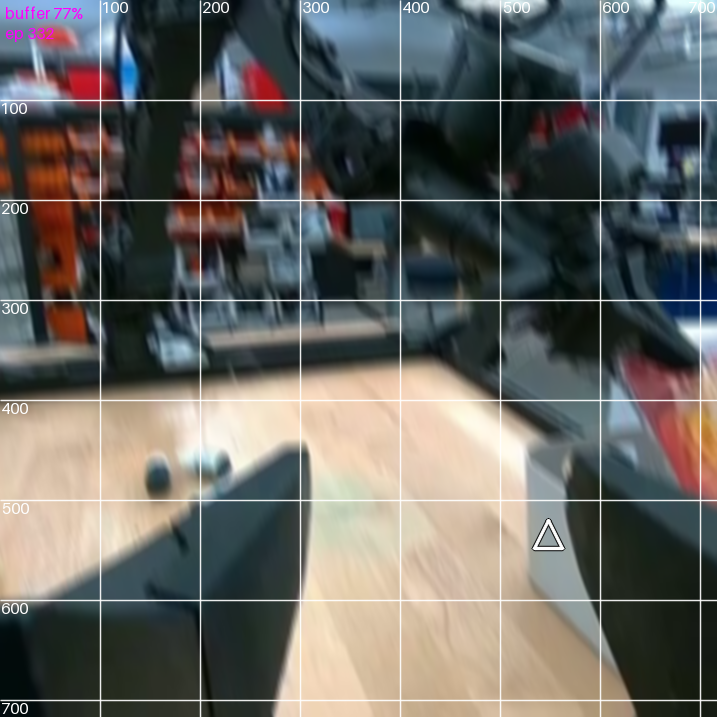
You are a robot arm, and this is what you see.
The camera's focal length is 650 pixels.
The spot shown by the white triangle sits 28.0 centimeters from the gripper's fingertips.
